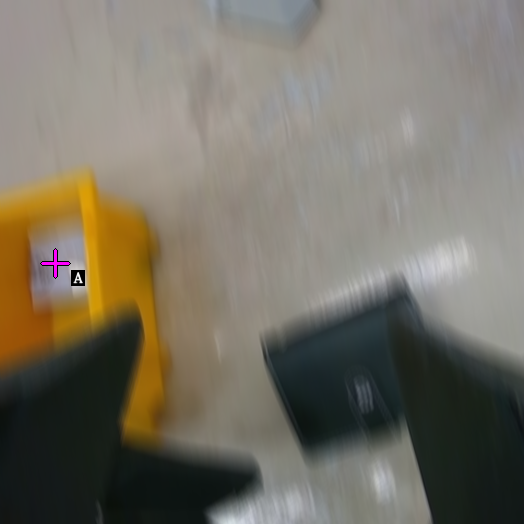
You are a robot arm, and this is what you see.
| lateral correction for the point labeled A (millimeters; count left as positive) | 164 |
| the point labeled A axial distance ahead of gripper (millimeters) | 137 |
